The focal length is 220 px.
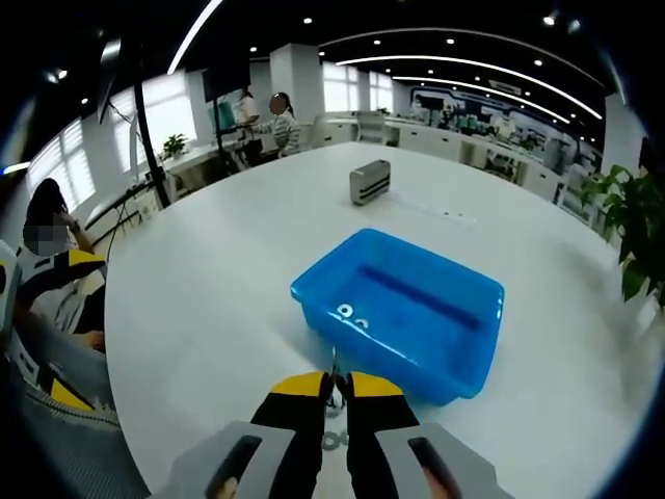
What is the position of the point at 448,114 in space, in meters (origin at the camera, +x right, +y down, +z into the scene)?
(2.744, -3.652, 3.863)

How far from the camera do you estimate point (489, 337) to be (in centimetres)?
13.1

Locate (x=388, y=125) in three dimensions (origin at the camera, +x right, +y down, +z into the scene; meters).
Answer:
(0.690, -1.821, 2.372)

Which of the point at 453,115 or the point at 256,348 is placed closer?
the point at 256,348

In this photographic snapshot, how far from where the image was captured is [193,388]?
152 millimetres

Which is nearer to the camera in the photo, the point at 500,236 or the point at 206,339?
the point at 206,339

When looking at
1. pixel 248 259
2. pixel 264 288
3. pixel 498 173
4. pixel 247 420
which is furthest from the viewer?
pixel 498 173

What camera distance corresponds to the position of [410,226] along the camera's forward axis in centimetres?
34.5

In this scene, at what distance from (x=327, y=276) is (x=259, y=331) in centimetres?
8.9

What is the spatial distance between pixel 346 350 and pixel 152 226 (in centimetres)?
58.0

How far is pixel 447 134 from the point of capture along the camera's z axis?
6.151 feet

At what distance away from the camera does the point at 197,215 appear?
43.1 centimetres

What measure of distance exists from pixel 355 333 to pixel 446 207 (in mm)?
373

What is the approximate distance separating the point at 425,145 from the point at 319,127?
6.051ft

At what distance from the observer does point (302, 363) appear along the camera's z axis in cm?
17.9

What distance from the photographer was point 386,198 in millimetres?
434

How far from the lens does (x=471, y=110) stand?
333.4cm

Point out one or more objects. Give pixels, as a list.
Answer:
- tweezers (335, 366)
